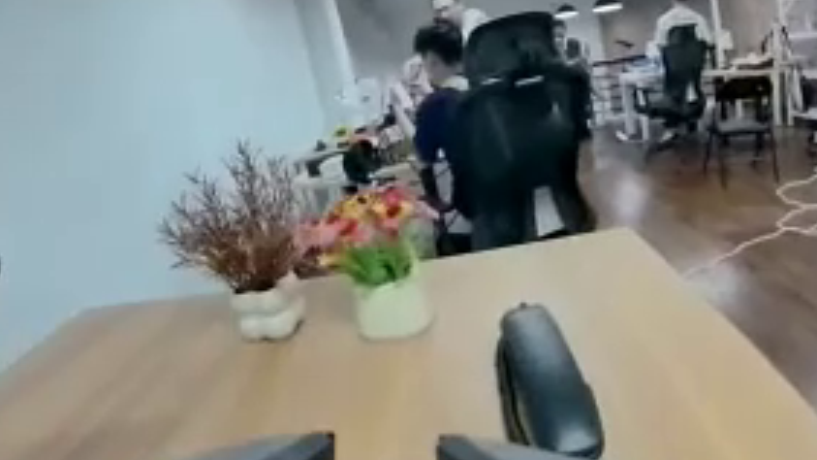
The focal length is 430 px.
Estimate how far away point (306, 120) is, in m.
3.823
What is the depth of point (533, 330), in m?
0.399
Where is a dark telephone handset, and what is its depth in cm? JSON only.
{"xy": [550, 411], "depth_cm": 31.4}
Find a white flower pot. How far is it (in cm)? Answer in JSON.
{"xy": [396, 310], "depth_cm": 54.1}
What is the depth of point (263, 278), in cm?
59.4
